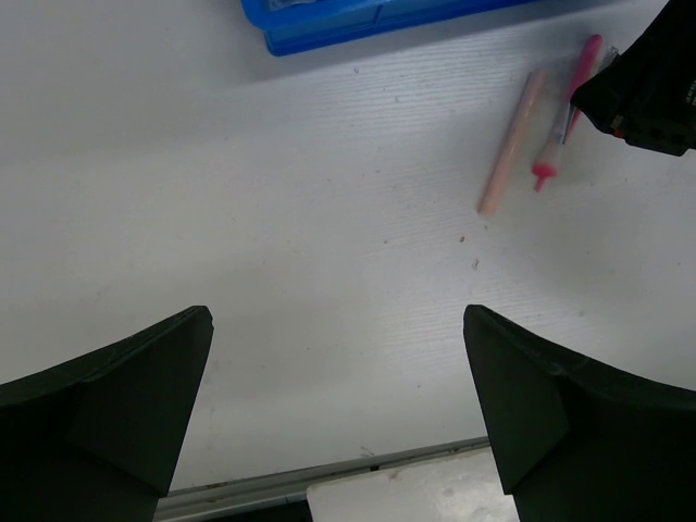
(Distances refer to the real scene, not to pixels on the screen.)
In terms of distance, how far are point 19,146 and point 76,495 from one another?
0.375 meters

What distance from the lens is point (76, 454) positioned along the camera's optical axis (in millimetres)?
78

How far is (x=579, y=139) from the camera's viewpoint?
1.236 feet

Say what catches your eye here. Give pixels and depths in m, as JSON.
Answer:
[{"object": "beige pencil", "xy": [511, 141], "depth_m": 0.373}, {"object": "pink pencil", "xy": [566, 109], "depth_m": 0.369}]

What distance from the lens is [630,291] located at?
412mm

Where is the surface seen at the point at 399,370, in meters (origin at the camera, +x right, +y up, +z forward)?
(0.047, -0.100, 0.412)

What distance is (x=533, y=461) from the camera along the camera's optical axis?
9.4cm

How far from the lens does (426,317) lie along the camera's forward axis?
0.402 m

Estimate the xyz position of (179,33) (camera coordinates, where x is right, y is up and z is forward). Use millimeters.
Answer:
(-137, 187, 337)

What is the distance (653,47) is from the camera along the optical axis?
0.896ft

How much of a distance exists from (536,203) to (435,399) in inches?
8.29

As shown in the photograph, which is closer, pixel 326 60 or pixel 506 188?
pixel 326 60

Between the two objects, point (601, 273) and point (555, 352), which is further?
point (601, 273)

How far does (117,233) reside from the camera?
366 millimetres

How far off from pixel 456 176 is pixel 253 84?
0.189 metres

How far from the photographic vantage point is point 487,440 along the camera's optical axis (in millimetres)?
436

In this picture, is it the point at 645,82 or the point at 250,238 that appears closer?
the point at 645,82

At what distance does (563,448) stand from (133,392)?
0.306ft
